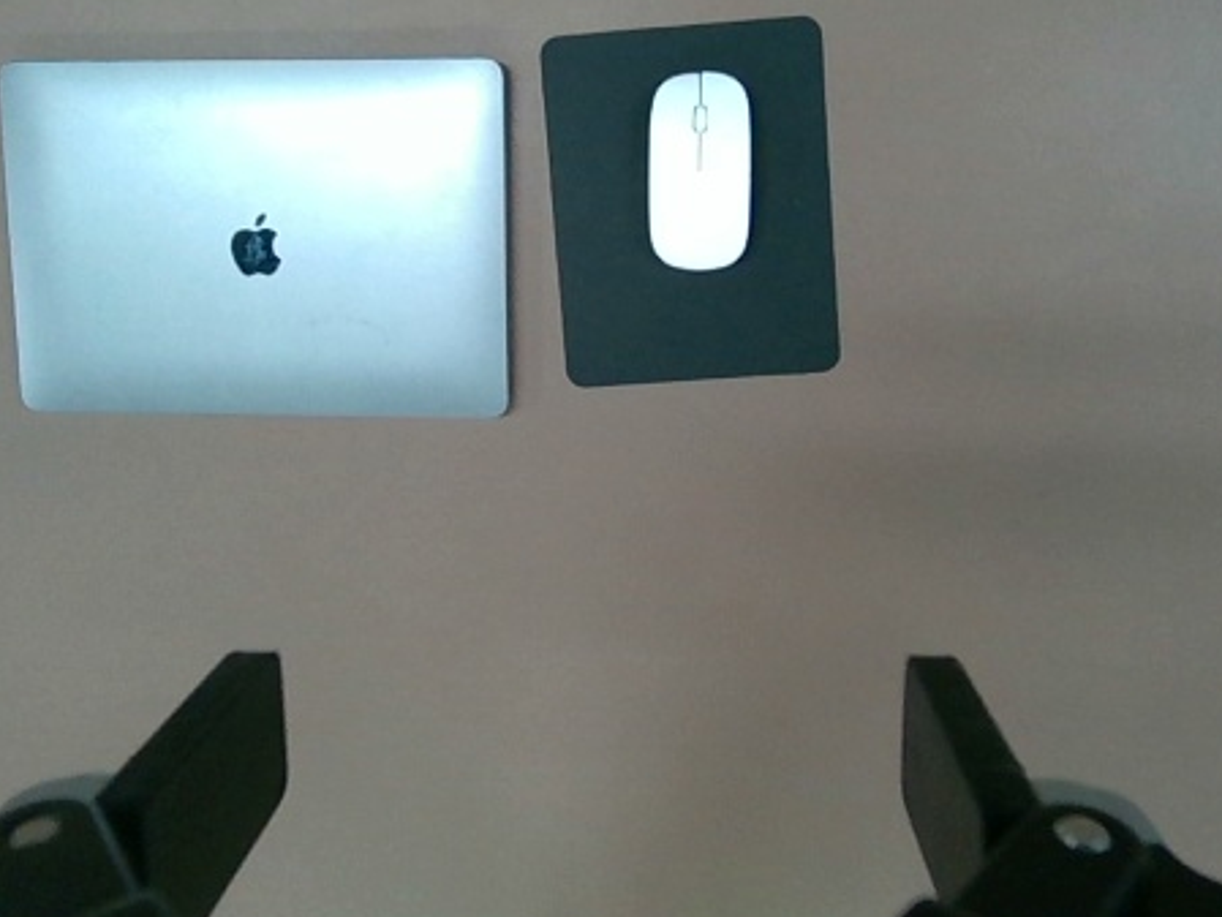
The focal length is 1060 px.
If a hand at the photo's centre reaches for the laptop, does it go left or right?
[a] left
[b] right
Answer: [a]
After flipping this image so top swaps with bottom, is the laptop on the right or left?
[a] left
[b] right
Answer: [a]
